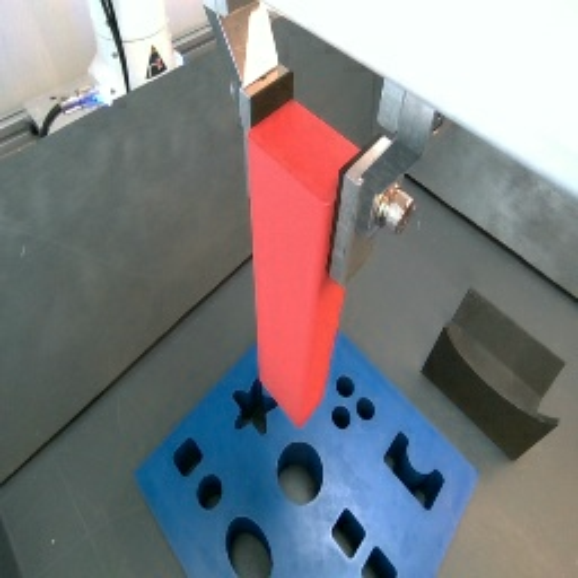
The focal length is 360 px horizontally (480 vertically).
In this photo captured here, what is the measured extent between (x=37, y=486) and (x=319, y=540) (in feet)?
0.945

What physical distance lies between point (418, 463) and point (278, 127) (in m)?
0.288

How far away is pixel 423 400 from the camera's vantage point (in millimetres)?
415

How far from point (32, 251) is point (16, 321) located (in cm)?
5.6

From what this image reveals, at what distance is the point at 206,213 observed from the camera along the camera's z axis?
1.535ft

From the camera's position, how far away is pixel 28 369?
36.2cm

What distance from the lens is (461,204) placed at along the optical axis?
565 millimetres

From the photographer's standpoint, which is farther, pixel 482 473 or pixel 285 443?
pixel 482 473

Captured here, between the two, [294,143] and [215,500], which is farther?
[215,500]

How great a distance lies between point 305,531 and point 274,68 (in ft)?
0.899

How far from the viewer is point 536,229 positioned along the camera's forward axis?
495 mm

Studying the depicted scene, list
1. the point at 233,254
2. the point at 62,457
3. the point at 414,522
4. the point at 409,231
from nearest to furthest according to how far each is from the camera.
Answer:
1. the point at 414,522
2. the point at 62,457
3. the point at 233,254
4. the point at 409,231

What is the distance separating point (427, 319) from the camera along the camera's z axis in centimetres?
47.1

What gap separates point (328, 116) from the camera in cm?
57.7

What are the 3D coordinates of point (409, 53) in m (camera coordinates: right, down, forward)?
(0.027, -0.037, 0.073)

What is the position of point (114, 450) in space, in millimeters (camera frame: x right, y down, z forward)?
(-181, 128, 377)

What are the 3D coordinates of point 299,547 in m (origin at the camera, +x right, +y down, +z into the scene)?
(0.014, 0.161, 0.295)

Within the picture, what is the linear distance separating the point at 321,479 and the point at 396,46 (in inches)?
12.06

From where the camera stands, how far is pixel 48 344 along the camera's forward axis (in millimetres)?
372

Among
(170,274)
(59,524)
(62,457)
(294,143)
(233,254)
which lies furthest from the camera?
(233,254)

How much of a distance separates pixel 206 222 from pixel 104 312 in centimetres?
15.0

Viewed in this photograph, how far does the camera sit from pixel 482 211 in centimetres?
54.3

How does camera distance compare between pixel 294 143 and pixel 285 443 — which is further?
pixel 285 443
